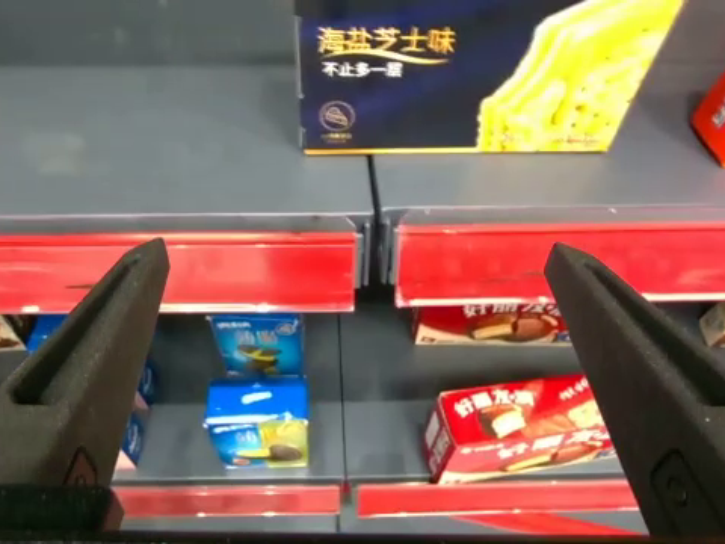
The depth at the surface at (x=268, y=361) is 58.7 cm.
The depth at the surface at (x=80, y=180) is 23.8 cm.
The depth at the surface at (x=568, y=115) is 25.0 cm.
